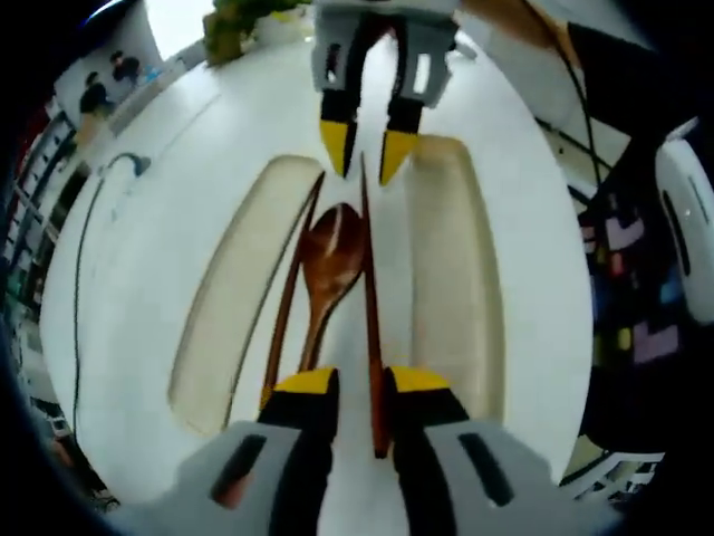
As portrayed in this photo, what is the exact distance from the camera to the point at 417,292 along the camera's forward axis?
0.144 meters

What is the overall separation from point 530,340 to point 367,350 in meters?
0.115

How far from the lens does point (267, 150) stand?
0.667ft

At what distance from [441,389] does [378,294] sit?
0.073m

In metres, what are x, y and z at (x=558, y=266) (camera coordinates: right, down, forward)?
(0.166, 0.000, 0.148)

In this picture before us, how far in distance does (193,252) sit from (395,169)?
0.175 m

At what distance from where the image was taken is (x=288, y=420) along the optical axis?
2.52 inches

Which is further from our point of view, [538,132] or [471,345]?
[538,132]

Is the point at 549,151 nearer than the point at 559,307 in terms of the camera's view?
No

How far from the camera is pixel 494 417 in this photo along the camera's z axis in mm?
108

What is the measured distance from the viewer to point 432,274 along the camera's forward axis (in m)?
0.148

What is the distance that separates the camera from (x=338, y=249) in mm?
137

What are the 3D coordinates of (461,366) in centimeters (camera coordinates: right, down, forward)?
(5.9, 6.1, 12.4)

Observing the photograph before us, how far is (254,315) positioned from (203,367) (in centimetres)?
5.8

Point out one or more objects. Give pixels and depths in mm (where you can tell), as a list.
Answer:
- wooden spoon [327,273]: 136 mm
- cream case [228,303]: 142 mm
- white table [145,290]

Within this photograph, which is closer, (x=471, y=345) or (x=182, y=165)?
(x=471, y=345)

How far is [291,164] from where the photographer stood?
191 millimetres

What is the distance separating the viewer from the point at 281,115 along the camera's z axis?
0.232m
